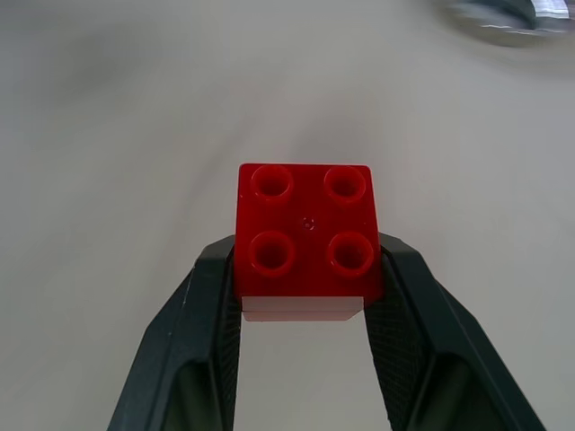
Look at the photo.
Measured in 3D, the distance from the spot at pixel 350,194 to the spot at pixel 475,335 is 3.9 cm.
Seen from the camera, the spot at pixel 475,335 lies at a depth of 6.1 cm.
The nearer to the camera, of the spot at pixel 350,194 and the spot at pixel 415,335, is the spot at pixel 415,335.
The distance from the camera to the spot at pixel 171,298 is 6.6 cm.
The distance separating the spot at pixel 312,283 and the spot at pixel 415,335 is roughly 2.3 cm.
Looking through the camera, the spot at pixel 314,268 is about 7.6 cm away.
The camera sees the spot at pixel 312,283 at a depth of 7.5 cm.
